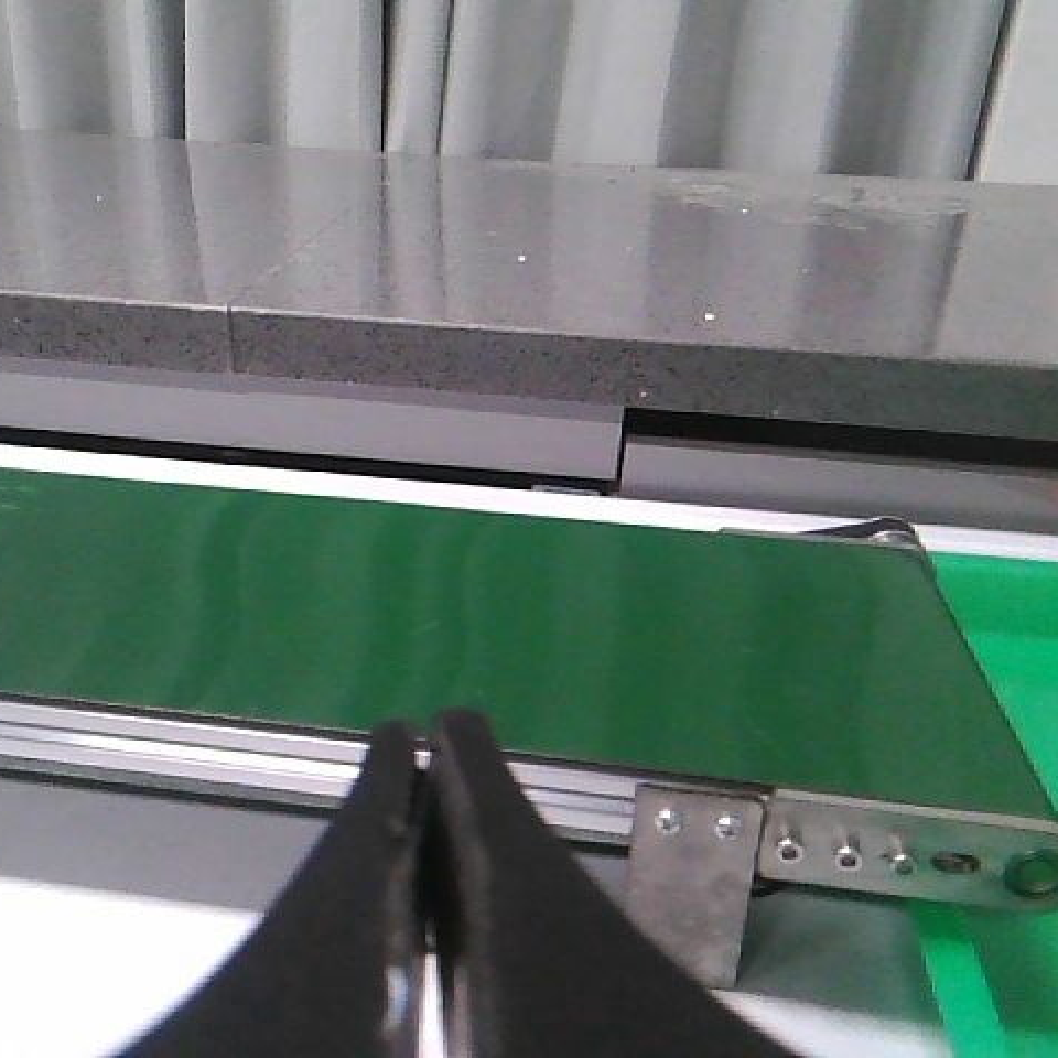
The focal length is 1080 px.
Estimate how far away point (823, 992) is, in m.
0.317
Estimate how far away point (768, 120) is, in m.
1.140
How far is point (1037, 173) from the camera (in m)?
1.069
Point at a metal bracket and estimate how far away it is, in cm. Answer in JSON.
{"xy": [693, 832], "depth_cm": 29.5}
